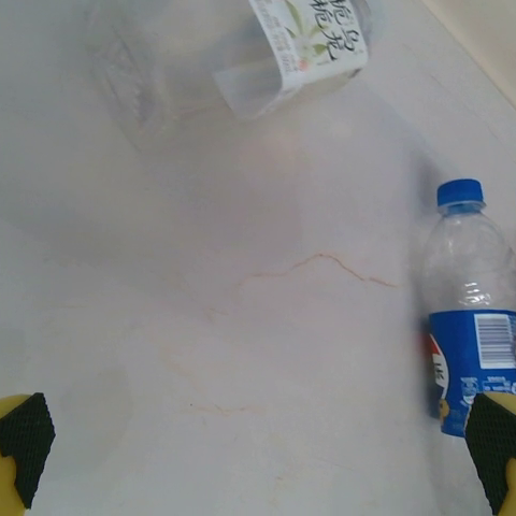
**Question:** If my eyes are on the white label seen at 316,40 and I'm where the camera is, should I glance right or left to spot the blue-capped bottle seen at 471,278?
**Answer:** Right

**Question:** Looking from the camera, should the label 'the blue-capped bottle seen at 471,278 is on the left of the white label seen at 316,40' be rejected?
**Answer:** Yes

